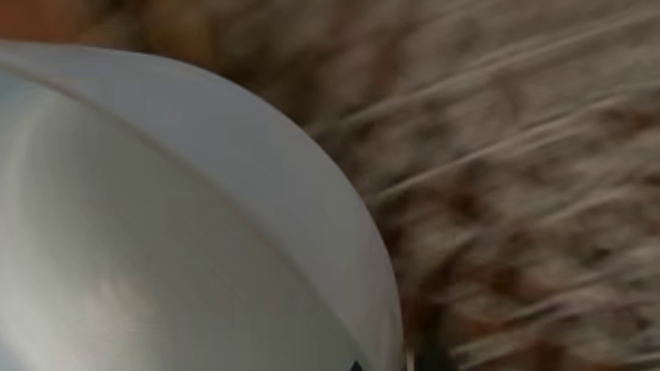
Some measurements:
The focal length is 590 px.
| far object point (523, 304) vs point (590, 13) | point (590, 13) |
| point (51, 17) distance from lens | 41.2cm |
| sensor-to-point (393, 40) distance | 40.6cm |
| depth of point (391, 171) | 37.5cm |
| point (317, 6) range from camera | 41.2cm |
| point (494, 163) z-depth | 38.2cm |
| point (317, 6) to point (51, 17) straight line | 17.8cm |
